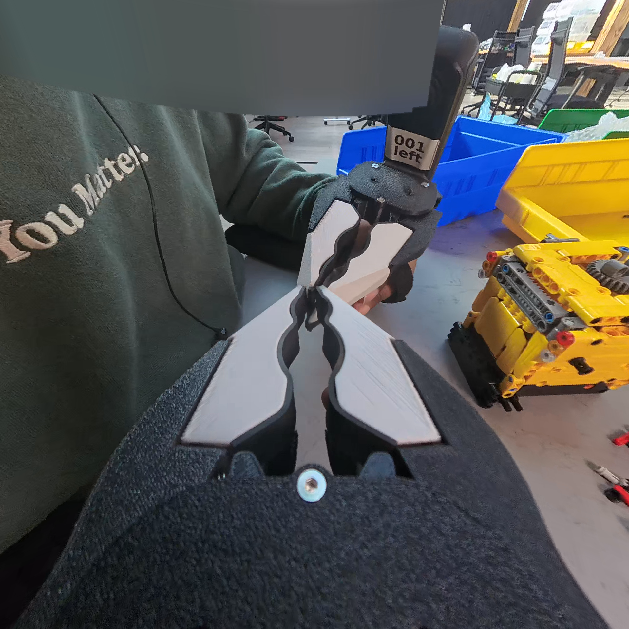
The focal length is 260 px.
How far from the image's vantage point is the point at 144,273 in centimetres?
19.1

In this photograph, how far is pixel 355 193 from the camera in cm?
20.5

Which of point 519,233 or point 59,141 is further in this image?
point 519,233

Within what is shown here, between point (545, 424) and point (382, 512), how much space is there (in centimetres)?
22.9

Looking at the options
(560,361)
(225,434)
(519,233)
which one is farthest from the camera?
(519,233)

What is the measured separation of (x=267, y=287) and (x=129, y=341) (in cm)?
17.5

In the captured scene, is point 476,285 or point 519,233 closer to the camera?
point 476,285

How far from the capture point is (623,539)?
15.3 centimetres

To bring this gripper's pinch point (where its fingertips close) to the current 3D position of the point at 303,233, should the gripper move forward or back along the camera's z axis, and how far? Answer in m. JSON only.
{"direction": "forward", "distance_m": 0.192}

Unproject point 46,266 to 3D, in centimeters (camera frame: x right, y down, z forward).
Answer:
(-13.8, -2.5, 13.5)

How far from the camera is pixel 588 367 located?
14.5 centimetres

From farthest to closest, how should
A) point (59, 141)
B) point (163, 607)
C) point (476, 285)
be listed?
point (476, 285) → point (59, 141) → point (163, 607)

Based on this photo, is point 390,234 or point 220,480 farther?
point 390,234

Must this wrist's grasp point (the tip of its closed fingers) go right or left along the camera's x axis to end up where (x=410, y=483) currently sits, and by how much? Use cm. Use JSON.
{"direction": "right", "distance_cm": 1.9}

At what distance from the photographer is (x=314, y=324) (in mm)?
163

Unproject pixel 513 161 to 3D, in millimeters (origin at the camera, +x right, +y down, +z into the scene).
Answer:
(291, -225, 387)

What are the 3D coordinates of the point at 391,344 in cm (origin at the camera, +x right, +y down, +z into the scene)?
(2.8, 1.1, 9.4)

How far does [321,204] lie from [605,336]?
0.610 feet

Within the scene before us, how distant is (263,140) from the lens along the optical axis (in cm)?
34.5

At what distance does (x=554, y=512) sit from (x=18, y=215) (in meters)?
0.338

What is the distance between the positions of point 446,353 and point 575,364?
0.103 meters

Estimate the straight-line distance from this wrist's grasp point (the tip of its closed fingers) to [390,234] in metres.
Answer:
0.076

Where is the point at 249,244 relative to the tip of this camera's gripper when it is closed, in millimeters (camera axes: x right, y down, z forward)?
(-92, -84, 222)

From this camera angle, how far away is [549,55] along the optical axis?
97.10 inches

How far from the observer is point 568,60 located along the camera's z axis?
2554 millimetres

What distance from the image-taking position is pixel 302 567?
0.136 ft

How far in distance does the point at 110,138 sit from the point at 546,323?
11.41 inches
